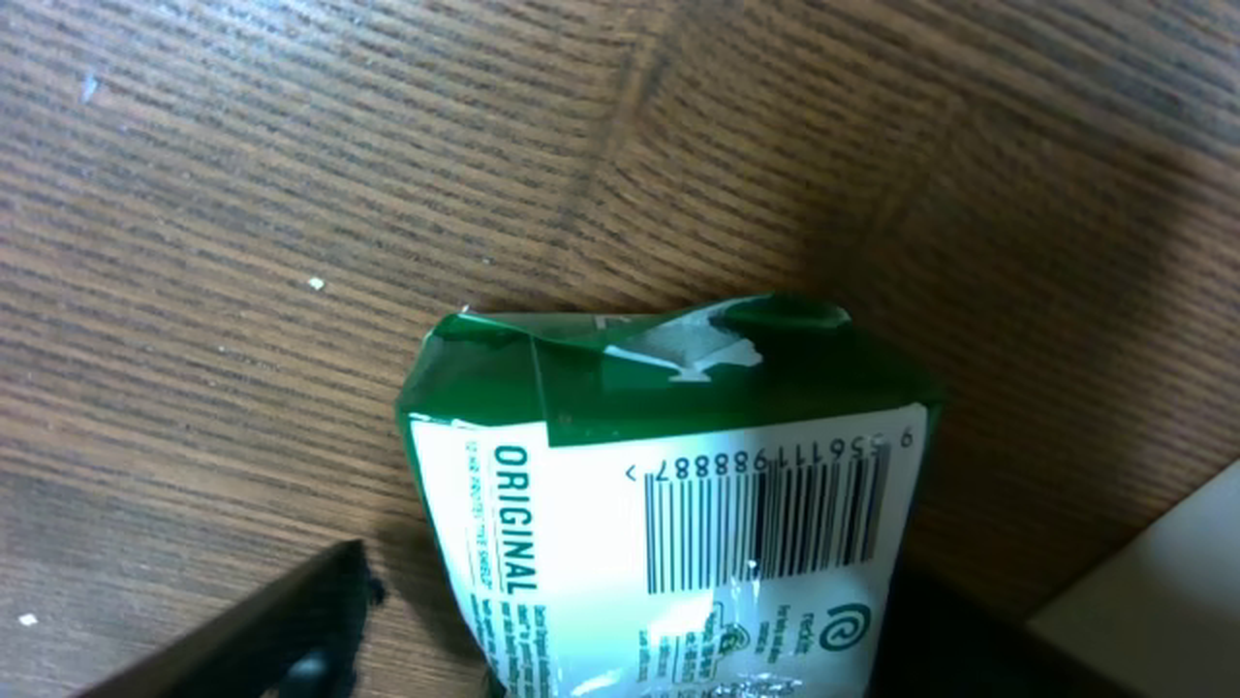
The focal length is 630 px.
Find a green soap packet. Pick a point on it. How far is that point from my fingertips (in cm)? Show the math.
Where the fingertips would meet: pixel (614, 573), depth ≈ 9.5 cm
Green soap packet: pixel (665, 458), depth ≈ 6.0 cm
Forward = object depth - fingertip depth = 6.0 - 9.5 = -3.5 cm
Right of the fingertips ≈ 0.5 cm
Down from the fingertips ≈ -2.3 cm
Straight-line distance = √(forward² + right² + down²) = √((-3.5)² + 0.5² + (-2.3)²) = 4.2 cm
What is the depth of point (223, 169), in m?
0.075
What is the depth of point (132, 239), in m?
0.079
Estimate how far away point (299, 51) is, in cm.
7.0
